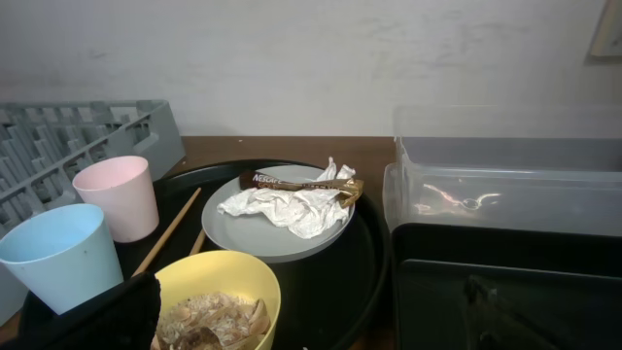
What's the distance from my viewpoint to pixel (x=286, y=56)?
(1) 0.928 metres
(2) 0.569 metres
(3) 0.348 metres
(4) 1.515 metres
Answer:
2
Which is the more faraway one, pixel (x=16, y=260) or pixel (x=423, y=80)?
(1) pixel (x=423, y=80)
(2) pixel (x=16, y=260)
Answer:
1
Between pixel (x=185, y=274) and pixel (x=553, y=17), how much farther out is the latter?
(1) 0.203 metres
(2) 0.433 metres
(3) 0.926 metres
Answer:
1
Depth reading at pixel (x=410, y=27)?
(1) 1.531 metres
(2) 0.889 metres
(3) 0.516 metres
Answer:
3
